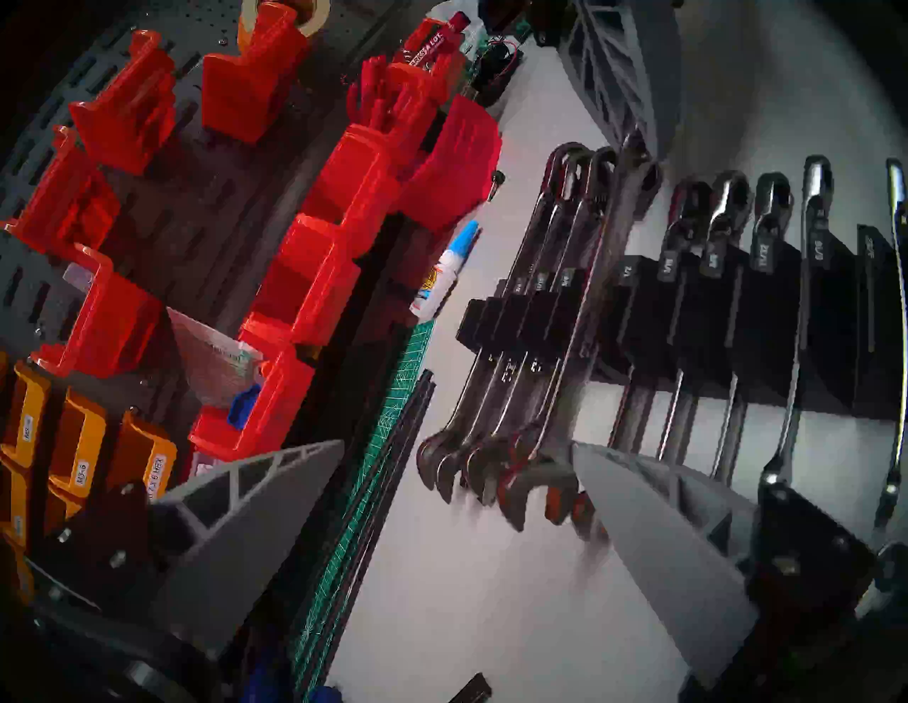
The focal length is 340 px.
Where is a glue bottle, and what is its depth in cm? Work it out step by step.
Position in the image: (442, 274)
Edge pixels: (417, 317), (476, 221)
Size in the image = √((476 - 417)² + (317 - 221)²) = 113 px
Real size ≈ 11.2 cm
Distance = focal length × real size / size in the image = 340 × 11.2 / 113 = 33.7 cm
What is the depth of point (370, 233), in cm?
33.0
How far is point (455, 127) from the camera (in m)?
0.347
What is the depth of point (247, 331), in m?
0.270
